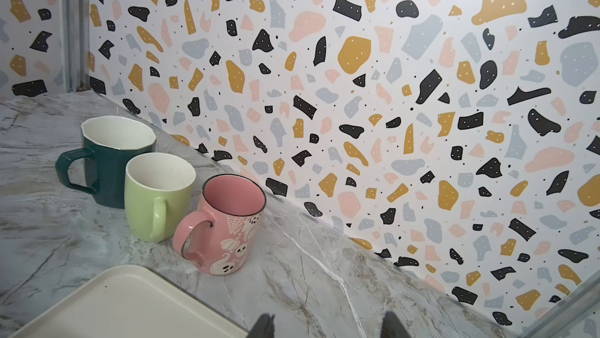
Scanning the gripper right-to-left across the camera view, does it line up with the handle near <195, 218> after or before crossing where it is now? after
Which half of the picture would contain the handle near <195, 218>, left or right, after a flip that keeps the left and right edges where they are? left
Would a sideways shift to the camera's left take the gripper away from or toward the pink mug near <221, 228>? toward
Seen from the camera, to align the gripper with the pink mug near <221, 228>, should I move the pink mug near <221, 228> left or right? right
